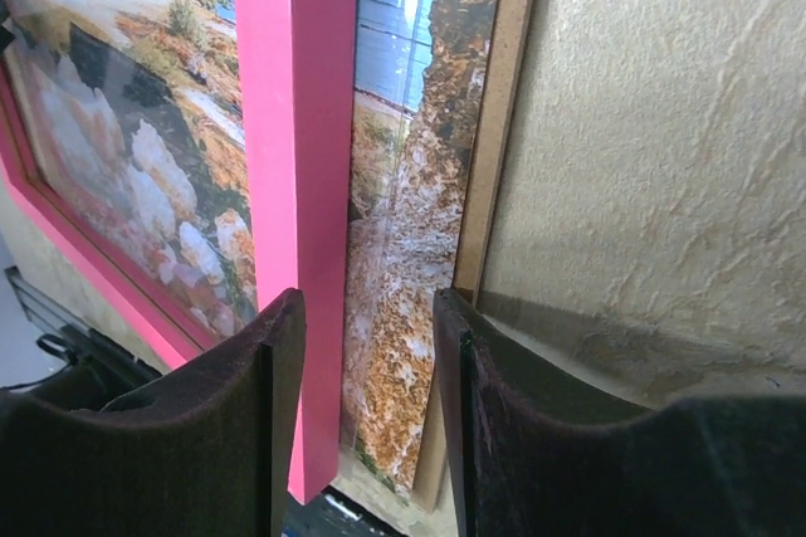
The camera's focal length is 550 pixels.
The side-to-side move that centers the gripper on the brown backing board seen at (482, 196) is 3 centimetres right.
